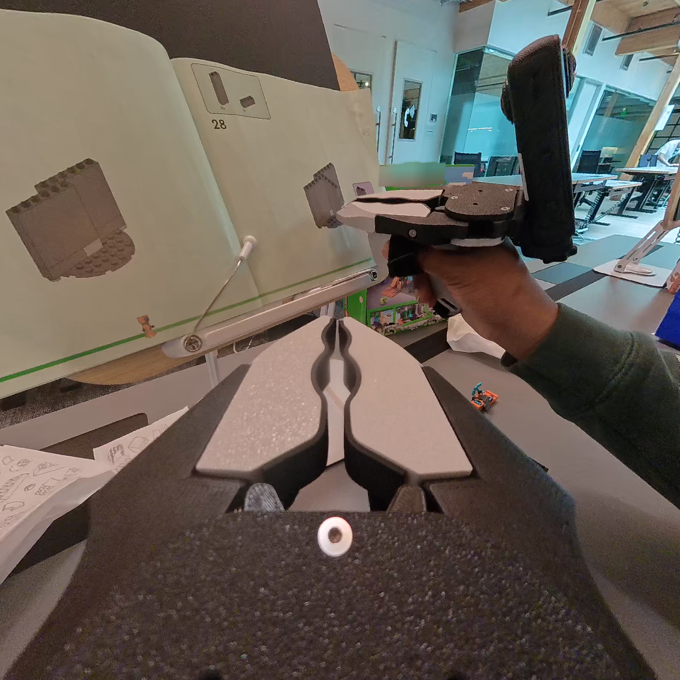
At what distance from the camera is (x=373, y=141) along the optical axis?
318mm

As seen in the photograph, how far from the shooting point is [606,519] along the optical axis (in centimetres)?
26.4

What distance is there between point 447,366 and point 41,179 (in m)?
0.461

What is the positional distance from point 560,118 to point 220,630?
0.245 m

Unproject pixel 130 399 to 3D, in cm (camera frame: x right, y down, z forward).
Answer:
(-28.0, 8.0, 38.2)

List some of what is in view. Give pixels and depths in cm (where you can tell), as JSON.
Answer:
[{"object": "open instruction booklet", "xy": [110, 147], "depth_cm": 16.6}, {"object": "wire page holder", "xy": [246, 246]}]

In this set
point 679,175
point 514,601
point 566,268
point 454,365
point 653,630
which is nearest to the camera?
point 514,601

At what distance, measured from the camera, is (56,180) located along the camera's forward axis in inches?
6.05

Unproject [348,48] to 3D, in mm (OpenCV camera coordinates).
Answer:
(113, -3938, 3856)

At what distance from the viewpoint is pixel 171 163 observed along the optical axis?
0.184 metres

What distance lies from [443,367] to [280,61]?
410 millimetres

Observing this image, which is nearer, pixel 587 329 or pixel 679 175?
pixel 587 329

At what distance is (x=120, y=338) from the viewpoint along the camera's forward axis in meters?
0.172

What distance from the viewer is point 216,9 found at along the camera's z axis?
0.211 metres

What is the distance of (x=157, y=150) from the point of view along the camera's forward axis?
17.9cm

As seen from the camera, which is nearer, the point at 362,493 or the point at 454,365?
the point at 362,493

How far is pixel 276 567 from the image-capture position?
0.148 ft

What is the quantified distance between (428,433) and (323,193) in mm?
263
